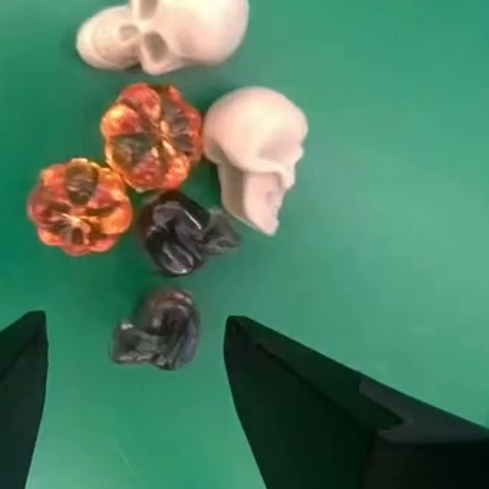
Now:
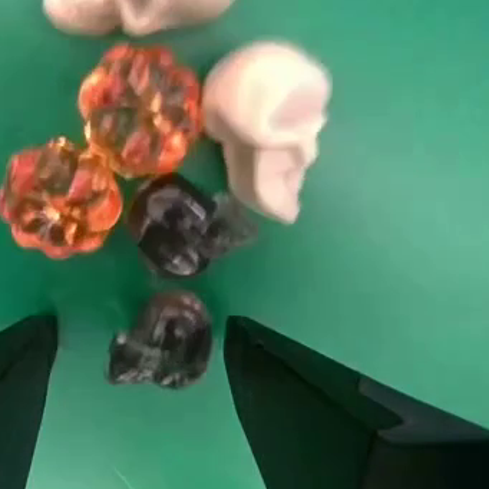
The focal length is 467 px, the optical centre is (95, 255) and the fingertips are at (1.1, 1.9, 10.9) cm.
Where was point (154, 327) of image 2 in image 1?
[152, 316]
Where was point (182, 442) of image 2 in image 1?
[175, 417]
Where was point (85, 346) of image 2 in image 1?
[92, 330]
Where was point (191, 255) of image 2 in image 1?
[188, 258]
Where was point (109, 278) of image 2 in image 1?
[116, 273]
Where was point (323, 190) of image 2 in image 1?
[302, 207]
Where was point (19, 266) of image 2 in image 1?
[39, 260]
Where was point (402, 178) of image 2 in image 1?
[368, 200]
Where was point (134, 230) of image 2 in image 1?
[140, 234]
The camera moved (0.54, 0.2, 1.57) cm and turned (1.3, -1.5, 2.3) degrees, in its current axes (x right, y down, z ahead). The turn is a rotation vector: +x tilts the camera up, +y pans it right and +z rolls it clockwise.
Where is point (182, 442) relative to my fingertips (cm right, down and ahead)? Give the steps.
Match in image 1: (175, 417)
Lens distortion: small
Corrected for the turn = (175, 417) rotated by (-1.3, 1.5, -2.3) degrees = (195, 426)
Shift in y = 426 − 442 = -16 px
Pixels from centre = 426 − 255 = 171 px
Depth = (focal length × move down − pixels from centre × move ahead) / shift = (467 × 0.2 − 171 × 1.57) / (-16) = (93.4 − 268.47) / (-16) = -175.07 / (-16) = 10.9 cm
Right of the camera = (x − centre x) × depth / focal length = (182 − 95) × 10.9 / 467 = 2.0 cm
Down from the camera = (y − centre y) × depth / focal length = (442 − 255) × 10.9 / 467 = 4.4 cm
Offset = (right, down, depth) − fingertips = (2.0, 4.4, 10.9) − (1.1, 1.9, 10.9) = (0.9, 2.5, 0.0) cm
Between the fingers? no
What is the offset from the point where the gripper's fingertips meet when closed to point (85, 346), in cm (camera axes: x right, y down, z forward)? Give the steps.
Match in image 1: (92, 330)
Lens distortion: small
Corrected for the turn = (92, 330) rotated by (-1.3, 1.5, -2.3) degrees = (107, 341)
Shift in x = 107 − 85 = 22 px
Pixels from centre = 107 − 95 = 12 px
Depth = (focal length × move right − pixels from centre × move ahead) / shift = (467 × 0.54 − 12 × 1.57) / 22 = (252.18 − 18.84) / 22 = 233.34 / 22 = 10.6 cm
Right of the camera = (x − centre x) × depth / focal length = (85 − 95) × 10.6 / 467 = -0.2 cm
Down from the camera = (y − centre y) × depth / focal length = (346 − 255) × 10.6 / 467 = 2.1 cm
Offset = (right, down, depth) − fingertips = (-0.2, 2.1, 10.6) − (1.1, 1.9, 10.9) = (-1.3, 0.2, -0.3) cm
Between the fingers? yes
